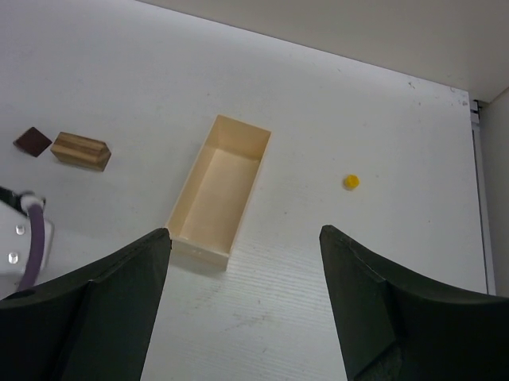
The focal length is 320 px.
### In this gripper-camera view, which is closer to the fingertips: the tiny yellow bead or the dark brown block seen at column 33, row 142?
The tiny yellow bead.

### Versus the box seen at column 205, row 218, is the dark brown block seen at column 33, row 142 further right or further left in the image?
Left.

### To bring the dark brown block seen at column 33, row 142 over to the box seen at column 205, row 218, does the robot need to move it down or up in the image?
Down.

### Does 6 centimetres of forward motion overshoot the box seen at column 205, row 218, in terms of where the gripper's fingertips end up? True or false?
False.

